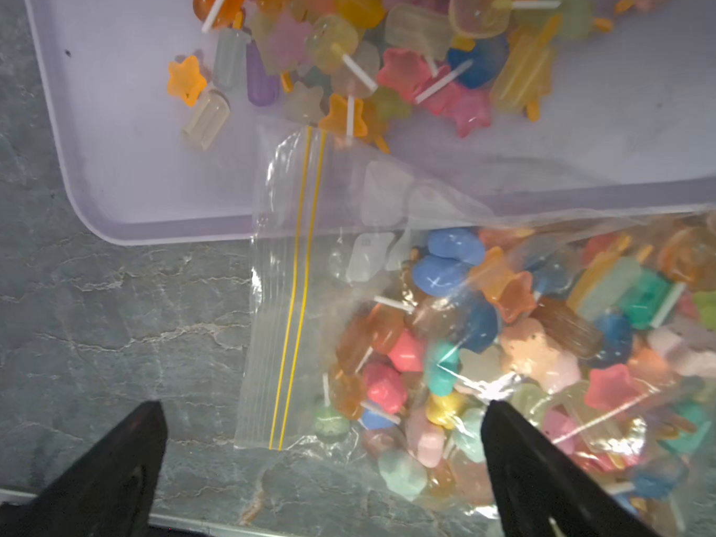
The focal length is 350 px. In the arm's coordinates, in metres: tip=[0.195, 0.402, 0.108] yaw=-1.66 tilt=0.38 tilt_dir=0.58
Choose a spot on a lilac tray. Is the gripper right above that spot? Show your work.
Lilac tray: at (120, 146)
Where the gripper would land: (365, 296)
Error right in the image ~ -0.141 m
Error up in the image ~ 0.072 m
Image right, in the arm's axes = (cos(yaw), sin(yaw)) = (cos(-1.66), sin(-1.66)) = (-0.089, -0.996)
Image up, in the arm's axes = (-sin(yaw), cos(yaw)) = (0.996, -0.089)
Move = error right * image right + error up * image up = -0.141 * (-0.089, -0.996) + 0.072 * (0.996, -0.089) = (0.084, 0.134) m
Goal = tip + move = (0.195, 0.402) + (0.084, 0.134) = (0.279, 0.536) m
Distance to move = sqrt(0.084**2 + 0.134**2) = 0.158 m
Lined up (within 0.02 m)? 0.158 >= 0.02, so no
